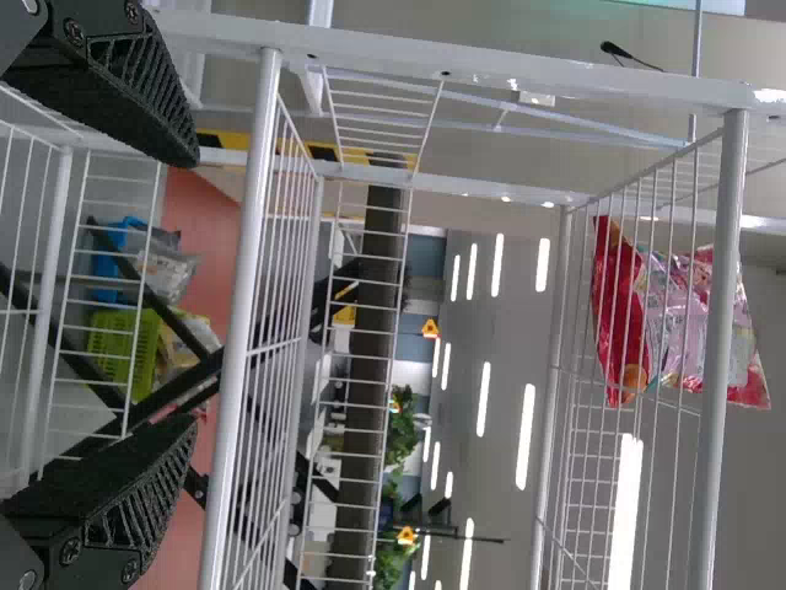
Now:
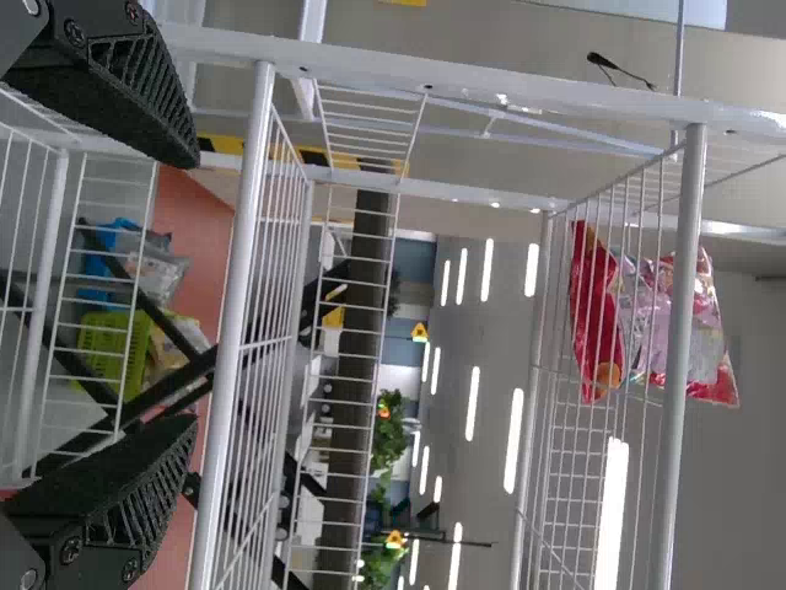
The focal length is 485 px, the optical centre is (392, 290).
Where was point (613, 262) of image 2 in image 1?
[639, 259]
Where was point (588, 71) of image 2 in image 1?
[602, 61]
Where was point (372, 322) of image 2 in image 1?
[384, 322]
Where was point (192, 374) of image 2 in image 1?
[202, 373]
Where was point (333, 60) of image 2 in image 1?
[343, 46]
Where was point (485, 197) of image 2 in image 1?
[500, 191]
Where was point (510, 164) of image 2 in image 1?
[522, 157]
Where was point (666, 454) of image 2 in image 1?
[704, 466]
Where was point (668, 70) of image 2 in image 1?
[687, 57]
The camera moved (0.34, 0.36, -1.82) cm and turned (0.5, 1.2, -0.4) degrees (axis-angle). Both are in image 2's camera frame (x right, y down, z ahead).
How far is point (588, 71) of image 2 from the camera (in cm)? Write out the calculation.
Same point in image 1: (602, 61)
Lens distortion: small
With the camera's turn undone = (602, 61) rotated by (-0.5, -1.2, 0.4) degrees = (591, 70)
Disparity in x = 591 − 588 = 3 px, too small to triangulate
Depth ≈ 157.9 cm
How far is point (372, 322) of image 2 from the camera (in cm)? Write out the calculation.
Same point in image 1: (384, 322)
Lens distortion: small
With the camera's turn undone = (384, 322) rotated by (-0.5, -1.2, 0.4) degrees = (374, 326)
Disparity in y = 326 − 322 = 4 px, too small to triangulate
Depth ≈ 53.2 cm
